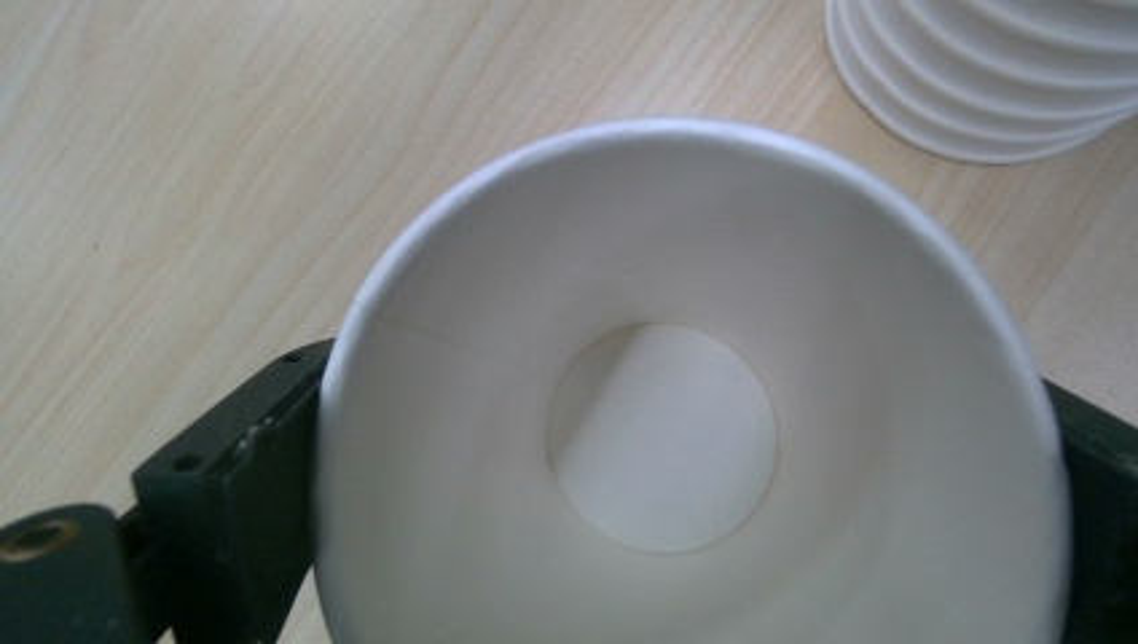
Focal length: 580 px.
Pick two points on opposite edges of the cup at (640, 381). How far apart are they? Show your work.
Real size: about 7.8 cm
Opposite edges: (326, 381), (1037, 381)
Size in the image = 1037 - 326 = 711 px
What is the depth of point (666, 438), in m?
0.118
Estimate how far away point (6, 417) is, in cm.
18.8
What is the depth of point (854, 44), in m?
0.151
